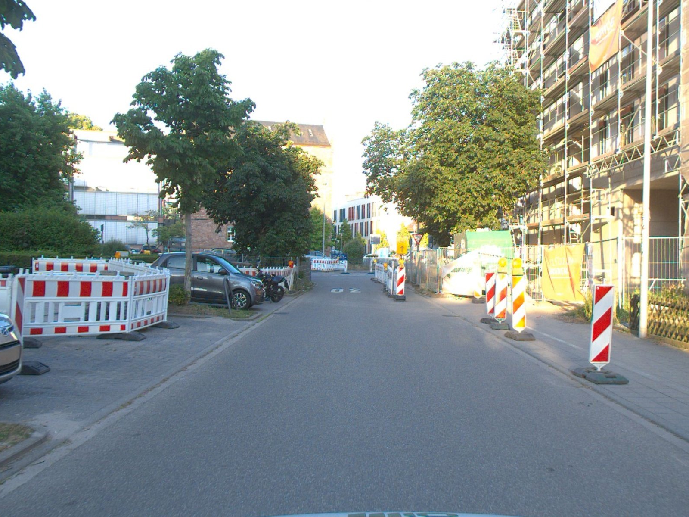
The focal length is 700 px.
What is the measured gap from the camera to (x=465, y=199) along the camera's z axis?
30.7 meters

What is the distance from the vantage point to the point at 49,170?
43.8 metres

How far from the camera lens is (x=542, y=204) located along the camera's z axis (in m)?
38.2

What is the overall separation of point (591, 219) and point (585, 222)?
6530 mm

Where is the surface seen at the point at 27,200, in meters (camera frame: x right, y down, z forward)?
(-19.39, -3.41, 43.19)

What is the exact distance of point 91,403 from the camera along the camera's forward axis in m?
7.53

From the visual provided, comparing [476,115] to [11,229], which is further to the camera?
[476,115]

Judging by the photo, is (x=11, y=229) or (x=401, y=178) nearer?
(x=11, y=229)

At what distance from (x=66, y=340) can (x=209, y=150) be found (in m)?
7.18

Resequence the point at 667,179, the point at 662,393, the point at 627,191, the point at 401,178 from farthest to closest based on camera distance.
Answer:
the point at 401,178, the point at 627,191, the point at 667,179, the point at 662,393

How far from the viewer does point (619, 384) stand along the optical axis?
8956 millimetres

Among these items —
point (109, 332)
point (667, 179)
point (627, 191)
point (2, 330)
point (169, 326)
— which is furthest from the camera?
point (627, 191)

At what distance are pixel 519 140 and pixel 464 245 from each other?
7201mm

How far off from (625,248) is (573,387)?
19357 millimetres

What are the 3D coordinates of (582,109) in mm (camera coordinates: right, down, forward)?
(11469, -6858, 33127)

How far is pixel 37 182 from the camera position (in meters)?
43.1

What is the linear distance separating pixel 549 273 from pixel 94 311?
50.6 ft

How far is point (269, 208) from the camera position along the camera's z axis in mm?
33846

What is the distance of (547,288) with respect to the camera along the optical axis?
23.7 m

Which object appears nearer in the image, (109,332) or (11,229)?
(109,332)

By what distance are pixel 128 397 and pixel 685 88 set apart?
56.7 ft

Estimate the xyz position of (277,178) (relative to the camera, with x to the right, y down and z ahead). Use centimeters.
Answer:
(-324, -368, 3377)

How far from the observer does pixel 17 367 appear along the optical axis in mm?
7519
